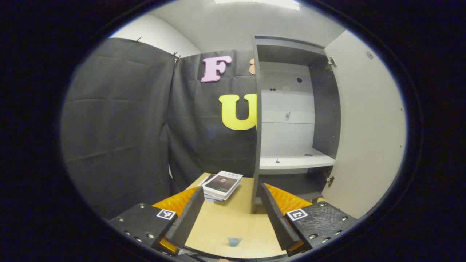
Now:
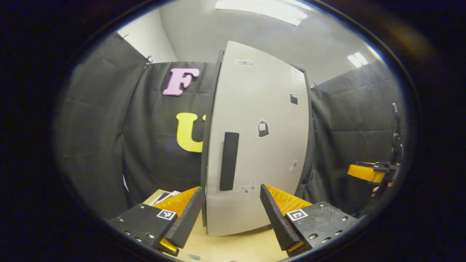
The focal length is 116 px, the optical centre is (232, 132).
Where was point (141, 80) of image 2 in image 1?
[174, 73]
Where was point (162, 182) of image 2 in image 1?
[209, 164]
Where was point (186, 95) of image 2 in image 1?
[224, 80]
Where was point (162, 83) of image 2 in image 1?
[198, 73]
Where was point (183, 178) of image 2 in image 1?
[230, 158]
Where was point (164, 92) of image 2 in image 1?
[202, 80]
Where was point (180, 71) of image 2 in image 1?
[213, 60]
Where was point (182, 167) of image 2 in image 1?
[229, 146]
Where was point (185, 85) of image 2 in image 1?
[221, 71]
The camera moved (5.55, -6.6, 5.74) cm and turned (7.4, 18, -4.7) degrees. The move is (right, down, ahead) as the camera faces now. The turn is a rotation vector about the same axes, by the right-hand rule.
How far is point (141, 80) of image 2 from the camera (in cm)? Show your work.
Match in image 1: (174, 73)
Lens distortion: too large to triangulate
Estimated depth ≈ 76.1 cm
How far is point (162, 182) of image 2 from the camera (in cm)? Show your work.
Match in image 1: (209, 164)
Lens distortion: too large to triangulate
Estimated depth ≈ 73.4 cm
